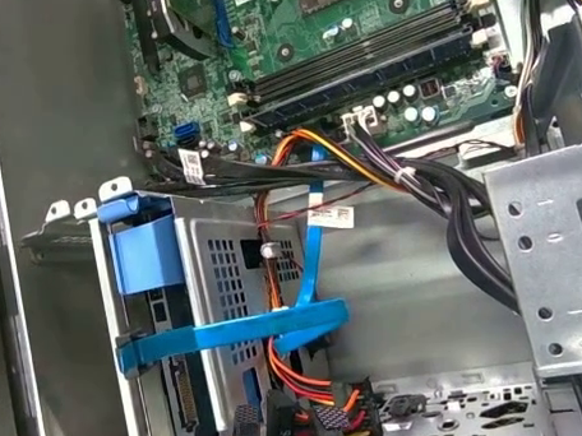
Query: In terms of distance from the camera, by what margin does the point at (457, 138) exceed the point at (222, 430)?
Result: Approximately 10.5 cm.
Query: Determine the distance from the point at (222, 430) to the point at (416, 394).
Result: Approximately 15.2 cm.
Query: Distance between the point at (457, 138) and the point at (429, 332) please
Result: Approximately 11.8 cm.
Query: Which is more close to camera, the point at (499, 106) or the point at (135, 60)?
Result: The point at (499, 106).
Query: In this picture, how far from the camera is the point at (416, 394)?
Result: Approximately 30.7 cm.
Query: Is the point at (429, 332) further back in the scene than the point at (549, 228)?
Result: Yep.
